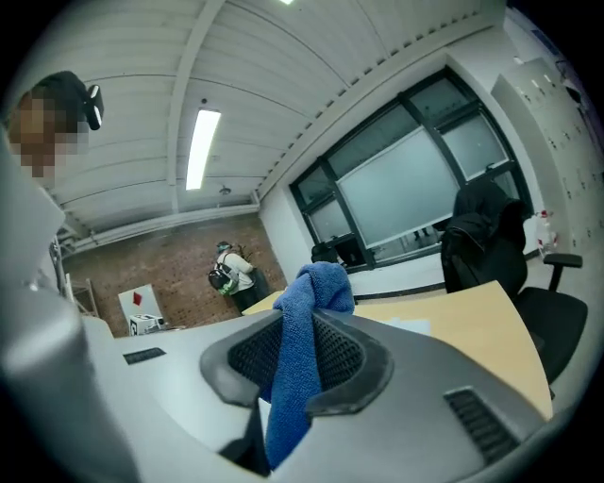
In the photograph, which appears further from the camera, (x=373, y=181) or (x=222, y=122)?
(x=373, y=181)

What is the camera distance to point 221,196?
298.9cm

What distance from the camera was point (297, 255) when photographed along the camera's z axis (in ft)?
10.37

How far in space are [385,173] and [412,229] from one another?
971mm

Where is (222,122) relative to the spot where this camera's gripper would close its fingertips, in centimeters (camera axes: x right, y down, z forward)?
(-92.4, -152.8, 123.2)

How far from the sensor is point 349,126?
1.88 m

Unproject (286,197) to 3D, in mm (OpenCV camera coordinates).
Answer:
(-245, -943, 2983)

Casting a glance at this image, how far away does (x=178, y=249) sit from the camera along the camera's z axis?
2369 millimetres

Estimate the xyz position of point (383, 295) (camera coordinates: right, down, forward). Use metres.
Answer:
(1.351, 0.855, 1.980)

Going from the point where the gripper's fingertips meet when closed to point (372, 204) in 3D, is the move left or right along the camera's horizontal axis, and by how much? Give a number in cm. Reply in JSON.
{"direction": "right", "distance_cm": 124.4}

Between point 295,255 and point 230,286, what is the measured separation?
5.138 ft

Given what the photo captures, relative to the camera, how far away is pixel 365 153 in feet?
6.74

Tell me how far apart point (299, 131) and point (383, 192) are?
170.8cm

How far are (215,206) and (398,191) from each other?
3778 mm

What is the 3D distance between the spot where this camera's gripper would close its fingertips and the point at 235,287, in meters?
2.42

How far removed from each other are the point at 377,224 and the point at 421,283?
3.719ft

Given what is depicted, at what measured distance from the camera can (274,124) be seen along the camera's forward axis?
1.72 metres

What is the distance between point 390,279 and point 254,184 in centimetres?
330.5

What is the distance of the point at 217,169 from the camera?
2122 mm

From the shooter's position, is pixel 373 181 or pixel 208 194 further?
pixel 208 194

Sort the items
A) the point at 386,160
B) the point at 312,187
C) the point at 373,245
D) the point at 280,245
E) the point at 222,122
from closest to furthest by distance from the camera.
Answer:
1. the point at 222,122
2. the point at 386,160
3. the point at 373,245
4. the point at 312,187
5. the point at 280,245

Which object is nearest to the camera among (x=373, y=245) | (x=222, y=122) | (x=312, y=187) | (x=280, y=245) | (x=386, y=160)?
(x=222, y=122)

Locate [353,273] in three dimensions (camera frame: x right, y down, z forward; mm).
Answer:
(1073, 610, 2625)

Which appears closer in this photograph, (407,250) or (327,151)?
(407,250)

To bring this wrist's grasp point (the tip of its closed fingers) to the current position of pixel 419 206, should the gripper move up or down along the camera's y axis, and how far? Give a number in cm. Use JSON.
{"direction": "up", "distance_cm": 57.4}

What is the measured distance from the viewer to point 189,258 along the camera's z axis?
2.46m

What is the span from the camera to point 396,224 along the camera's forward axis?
2.00m
